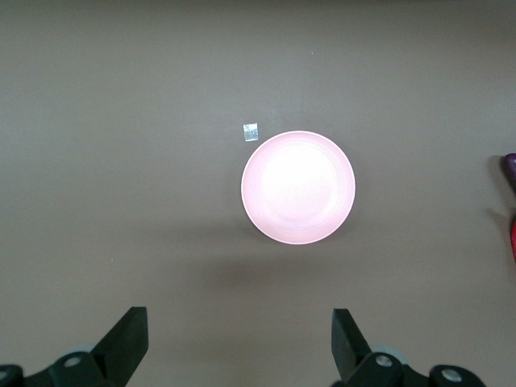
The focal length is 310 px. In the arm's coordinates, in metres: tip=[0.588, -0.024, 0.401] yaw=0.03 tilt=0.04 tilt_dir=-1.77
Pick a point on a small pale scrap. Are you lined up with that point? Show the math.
Small pale scrap: at (250, 128)
Going straight down, the gripper lands at: (257, 203)
Error right in the picture ≈ -0.010 m
Error up in the picture ≈ 0.131 m
Picture right, in the arm's axes = (cos(yaw), sin(yaw)) = (cos(0.03), sin(0.03)) = (1.000, 0.030)
Picture up, in the arm's axes = (-sin(yaw), cos(yaw)) = (-0.030, 1.000)
Move = error right · picture right + error up · picture up = -0.010 · (1.000, 0.030) + 0.131 · (-0.030, 1.000) = (-0.014, 0.131) m
Target = tip + move = (0.588, -0.024) + (-0.014, 0.131) = (0.574, 0.107) m
Distance to move = √((-0.014)² + 0.131²) = 0.132 m
Lined up (within 0.02 m)? 0.132 ≥ 0.02, so no
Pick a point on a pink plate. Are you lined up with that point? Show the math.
Pink plate: at (298, 179)
Going straight down, the gripper lands at: (257, 203)
Error right in the picture ≈ 0.074 m
Error up in the picture ≈ 0.041 m
Picture right, in the arm's axes = (cos(yaw), sin(yaw)) = (cos(0.03), sin(0.03)) = (1.000, 0.030)
Picture up, in the arm's axes = (-sin(yaw), cos(yaw)) = (-0.030, 1.000)
Move = error right · picture right + error up · picture up = 0.074 · (1.000, 0.030) + 0.041 · (-0.030, 1.000) = (0.073, 0.043) m
Target = tip + move = (0.588, -0.024) + (0.073, 0.043) = (0.661, 0.019) m
Distance to move = √(0.073² + 0.043²) = 0.085 m
Lined up (within 0.02 m)? 0.085 ≥ 0.02, so no
